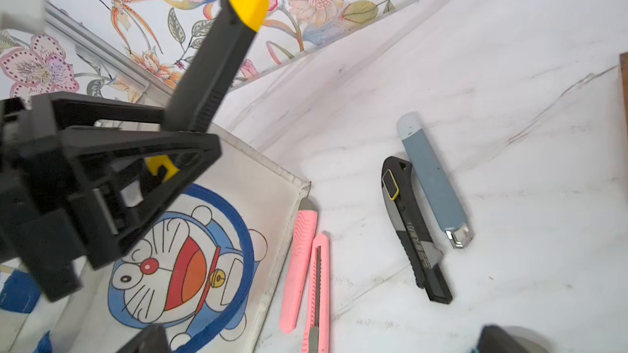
Query: Suppose scene points in front of the lens get negative z values. Which object's z is the minimum of the two, the blue handle at pixel (x=248, y=260) or the black-and-yellow art knife at pixel (x=215, y=58)?
Result: The blue handle
Query: Trimming the picture strip by strip from its top, does the pink knives at pixel (x=317, y=286) survive longer than the black-and-yellow art knife at pixel (x=215, y=58)?
Result: Yes
Query: To approach the pink knives at pixel (x=317, y=286) from the side away from the black-and-yellow art knife at pixel (x=215, y=58), do I come in from the left or right, in the camera view?
Result: Right
Query: Suppose a robot must pull the black-and-yellow art knife at pixel (x=215, y=58), not push it, so it lines up with the image centre. Which side of the black-and-yellow art knife at pixel (x=215, y=58) should the gripper hold, left or right?
Result: Right
Query: Suppose a depth-based mist overlay is applied to the picture. Which of the black-and-yellow art knife at pixel (x=215, y=58) or the blue handle at pixel (x=248, y=260) would be hidden more by the mist?
Result: The blue handle
